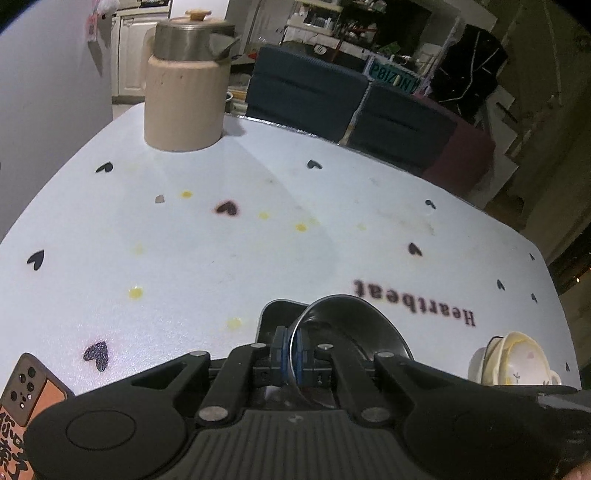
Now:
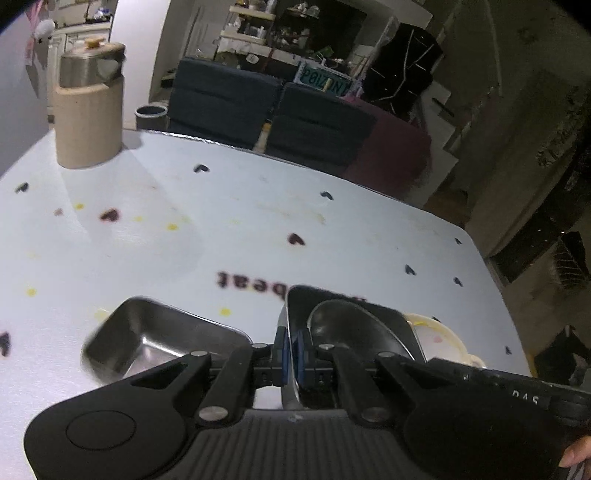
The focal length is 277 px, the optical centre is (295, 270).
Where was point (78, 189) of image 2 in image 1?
[180, 175]
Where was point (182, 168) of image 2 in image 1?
[295, 162]
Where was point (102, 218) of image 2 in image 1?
[217, 211]
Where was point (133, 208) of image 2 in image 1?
[253, 203]
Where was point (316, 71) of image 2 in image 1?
[384, 66]
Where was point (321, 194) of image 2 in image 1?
[426, 202]
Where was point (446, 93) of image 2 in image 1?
[509, 99]
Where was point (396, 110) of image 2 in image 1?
[463, 113]
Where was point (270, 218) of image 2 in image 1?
[389, 225]
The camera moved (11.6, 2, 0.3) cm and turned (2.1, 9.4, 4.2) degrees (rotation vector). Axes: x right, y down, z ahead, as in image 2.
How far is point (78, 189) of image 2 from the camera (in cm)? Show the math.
Match in image 1: (180, 175)
Lens distortion: too large to triangulate
Depth by eye ≈ 32.7 cm
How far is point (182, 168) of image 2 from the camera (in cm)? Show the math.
Match in image 1: (295, 162)
Lens distortion: too large to triangulate
Depth by eye ≈ 44.5 cm
